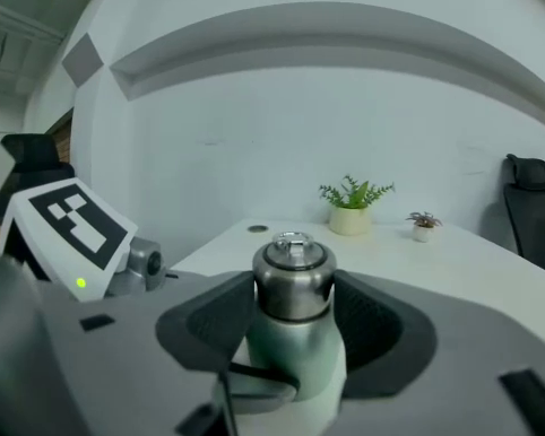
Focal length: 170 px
[INFO] farther of the steel lid located at [292, 280] and the spot at [278, 144]: spot at [278, 144]
[INFO] camera-to-spot at [401, 197] distance (meters): 0.508
[INFO] camera range to the spot at [284, 333] (meters): 0.113
[INFO] 3D dist the spot at [132, 163] to the steel lid located at [292, 280] (meters): 1.011
